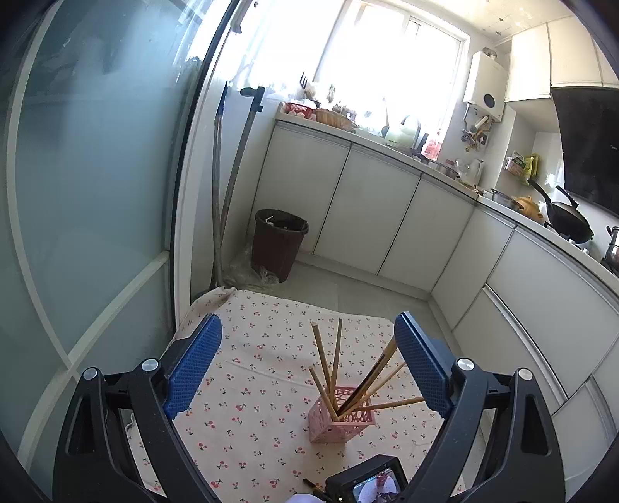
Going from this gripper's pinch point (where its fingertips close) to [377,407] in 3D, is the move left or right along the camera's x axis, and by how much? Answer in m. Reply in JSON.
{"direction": "right", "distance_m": 0.098}

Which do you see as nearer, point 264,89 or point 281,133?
point 264,89

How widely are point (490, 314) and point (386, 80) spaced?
1744 mm

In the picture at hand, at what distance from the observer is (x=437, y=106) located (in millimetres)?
1437

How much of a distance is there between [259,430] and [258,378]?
0.112 m

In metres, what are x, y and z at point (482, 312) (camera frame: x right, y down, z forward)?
(0.807, 0.282, 0.878)

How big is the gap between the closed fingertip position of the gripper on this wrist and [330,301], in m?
1.071

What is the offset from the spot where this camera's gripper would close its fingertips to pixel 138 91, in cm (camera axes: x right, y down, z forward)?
(-17.9, -20.3, 2.6)

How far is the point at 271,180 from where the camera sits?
3.949 feet

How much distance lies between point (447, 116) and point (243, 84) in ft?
5.381

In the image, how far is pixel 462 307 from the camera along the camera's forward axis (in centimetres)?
104.1

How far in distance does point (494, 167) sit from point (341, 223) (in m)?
1.291

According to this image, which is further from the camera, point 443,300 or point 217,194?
point 443,300

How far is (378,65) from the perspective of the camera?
1.388 meters

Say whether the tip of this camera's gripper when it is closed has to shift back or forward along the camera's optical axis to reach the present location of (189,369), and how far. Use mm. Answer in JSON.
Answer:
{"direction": "back", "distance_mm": 53}

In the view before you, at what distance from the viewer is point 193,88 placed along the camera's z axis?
0.802 feet

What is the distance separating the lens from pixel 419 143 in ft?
4.718

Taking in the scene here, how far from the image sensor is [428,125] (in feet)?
4.934

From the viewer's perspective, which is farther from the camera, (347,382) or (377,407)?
(347,382)

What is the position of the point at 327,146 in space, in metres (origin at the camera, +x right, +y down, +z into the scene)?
(0.086, -0.532, 1.108)

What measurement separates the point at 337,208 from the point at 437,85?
143.3cm

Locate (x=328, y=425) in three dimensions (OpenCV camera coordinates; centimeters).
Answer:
(2.7, 24.4, 27.3)

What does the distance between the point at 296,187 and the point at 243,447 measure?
44.87 inches

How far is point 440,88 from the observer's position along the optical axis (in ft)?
4.499

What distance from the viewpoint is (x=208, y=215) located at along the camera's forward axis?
69.5cm

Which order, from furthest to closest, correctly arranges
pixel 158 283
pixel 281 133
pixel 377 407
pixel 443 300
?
1. pixel 443 300
2. pixel 281 133
3. pixel 158 283
4. pixel 377 407

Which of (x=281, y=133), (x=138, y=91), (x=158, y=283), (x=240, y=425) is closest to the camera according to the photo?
(x=138, y=91)
